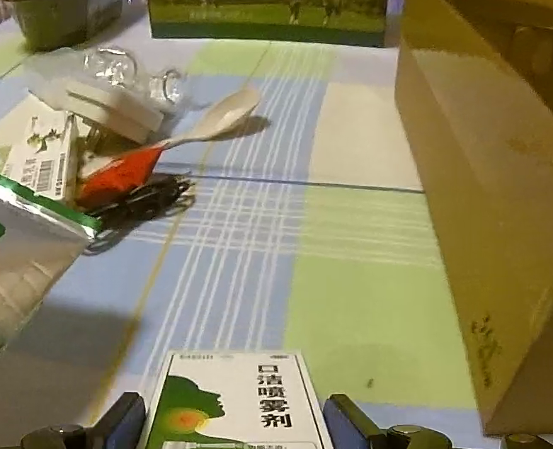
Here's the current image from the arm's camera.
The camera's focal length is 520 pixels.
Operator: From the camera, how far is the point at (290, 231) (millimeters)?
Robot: 316 mm.
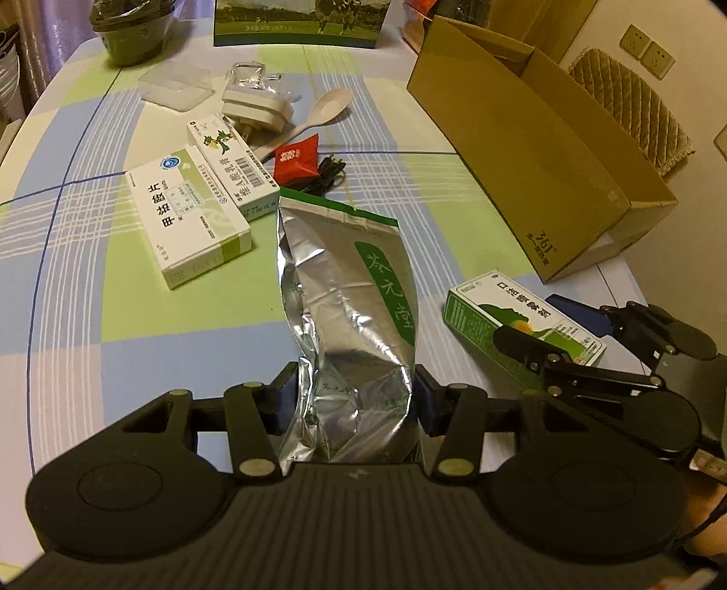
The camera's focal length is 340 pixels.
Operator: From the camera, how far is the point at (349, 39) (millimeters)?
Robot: 441 mm.
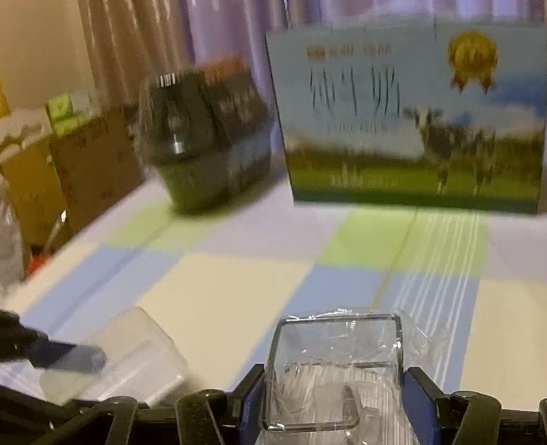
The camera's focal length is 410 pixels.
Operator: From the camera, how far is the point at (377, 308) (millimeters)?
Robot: 297 mm.
